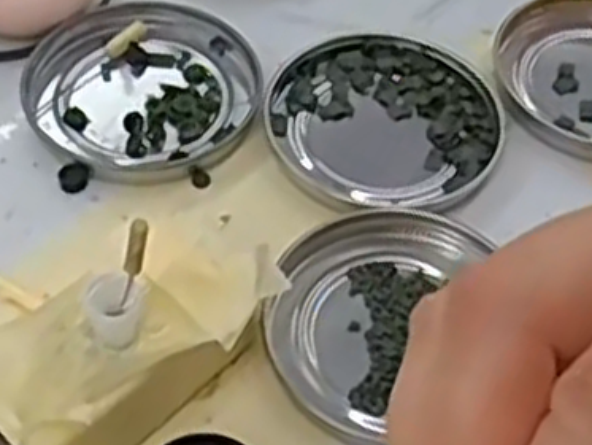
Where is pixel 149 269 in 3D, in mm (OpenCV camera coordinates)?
(-39, 13, 291)

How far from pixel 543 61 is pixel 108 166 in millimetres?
163

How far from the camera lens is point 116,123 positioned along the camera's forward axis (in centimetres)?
36.4

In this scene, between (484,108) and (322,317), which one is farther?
(484,108)

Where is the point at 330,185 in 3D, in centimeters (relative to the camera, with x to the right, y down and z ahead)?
(1.1, -1.2, 35.4)

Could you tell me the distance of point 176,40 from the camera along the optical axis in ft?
1.283

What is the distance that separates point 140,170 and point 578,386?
0.229m

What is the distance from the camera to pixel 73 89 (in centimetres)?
37.4

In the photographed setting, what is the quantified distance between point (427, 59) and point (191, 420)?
0.162 metres

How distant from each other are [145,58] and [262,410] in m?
0.146

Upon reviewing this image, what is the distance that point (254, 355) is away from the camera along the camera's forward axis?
31.1cm

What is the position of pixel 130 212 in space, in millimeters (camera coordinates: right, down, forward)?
(-53, -3, 344)

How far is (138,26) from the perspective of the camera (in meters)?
0.388

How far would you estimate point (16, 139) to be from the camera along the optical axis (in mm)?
358

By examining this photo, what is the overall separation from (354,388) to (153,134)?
0.376 feet

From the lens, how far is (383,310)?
12.81 inches

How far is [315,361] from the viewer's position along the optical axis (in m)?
0.314

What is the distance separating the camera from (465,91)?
14.94 inches

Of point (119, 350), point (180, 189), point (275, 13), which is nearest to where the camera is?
point (119, 350)

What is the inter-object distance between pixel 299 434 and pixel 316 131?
0.115 m

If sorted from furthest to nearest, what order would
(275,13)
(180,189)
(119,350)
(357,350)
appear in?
1. (275,13)
2. (180,189)
3. (357,350)
4. (119,350)

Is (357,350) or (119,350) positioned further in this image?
(357,350)
